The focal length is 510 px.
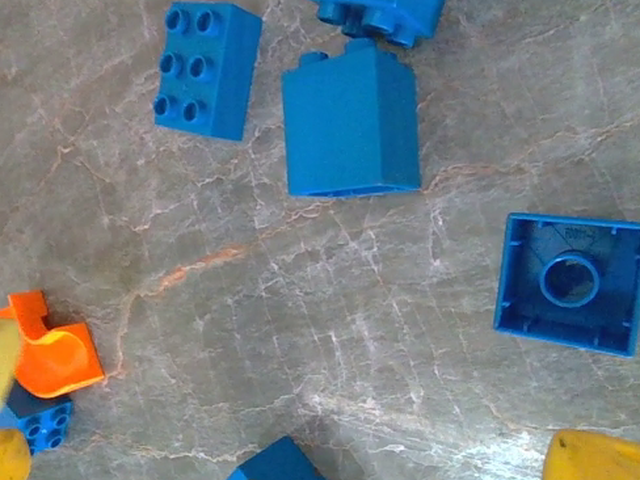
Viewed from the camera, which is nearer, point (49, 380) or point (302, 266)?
point (302, 266)

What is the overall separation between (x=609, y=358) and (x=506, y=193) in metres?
0.054

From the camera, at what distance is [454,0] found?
0.164 metres

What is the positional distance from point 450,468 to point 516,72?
12.7cm

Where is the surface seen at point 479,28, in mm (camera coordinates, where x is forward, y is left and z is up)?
(160, -48, 64)

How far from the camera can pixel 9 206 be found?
0.996 feet

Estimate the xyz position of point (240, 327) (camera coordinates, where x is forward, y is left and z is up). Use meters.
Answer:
(0.214, 0.034, -0.037)

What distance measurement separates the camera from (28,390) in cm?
27.6

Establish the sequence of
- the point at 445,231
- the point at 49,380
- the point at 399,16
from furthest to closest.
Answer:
1. the point at 49,380
2. the point at 445,231
3. the point at 399,16

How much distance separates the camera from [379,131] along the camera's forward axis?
0.145 metres

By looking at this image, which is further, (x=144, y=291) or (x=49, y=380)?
(x=49, y=380)

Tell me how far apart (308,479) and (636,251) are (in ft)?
0.442

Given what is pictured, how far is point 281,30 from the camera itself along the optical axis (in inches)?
7.75

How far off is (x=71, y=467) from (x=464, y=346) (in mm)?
248

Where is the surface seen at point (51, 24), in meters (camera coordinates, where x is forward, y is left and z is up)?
(0.271, 0.145, 0.117)

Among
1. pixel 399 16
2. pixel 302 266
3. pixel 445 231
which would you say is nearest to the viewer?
pixel 399 16

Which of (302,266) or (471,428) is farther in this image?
(302,266)

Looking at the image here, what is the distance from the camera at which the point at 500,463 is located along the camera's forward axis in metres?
0.162

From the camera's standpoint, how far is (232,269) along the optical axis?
214 millimetres

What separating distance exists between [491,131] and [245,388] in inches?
5.44

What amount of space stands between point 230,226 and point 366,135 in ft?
0.289

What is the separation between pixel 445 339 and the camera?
17.0 cm

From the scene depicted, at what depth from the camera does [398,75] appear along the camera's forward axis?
0.158 metres
